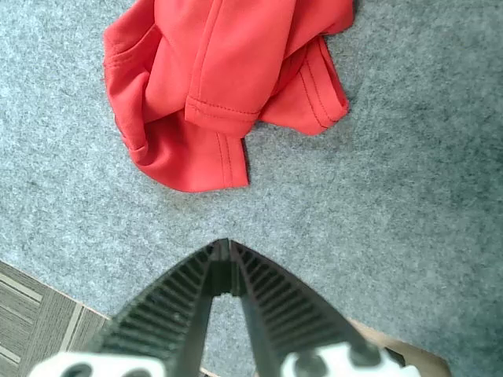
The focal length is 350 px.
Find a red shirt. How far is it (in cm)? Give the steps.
Position in the image: (228, 78)
Opposite edges: (107, 96), (345, 96)
Size in the image = 345 - 107 = 238 px
Real size ≈ 15.2 cm
Depth = focal length × real size / size in the image = 350 × 15.2 / 238 = 22.4 cm
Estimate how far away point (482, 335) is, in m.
0.235
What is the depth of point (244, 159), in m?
0.257
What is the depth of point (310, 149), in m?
0.251
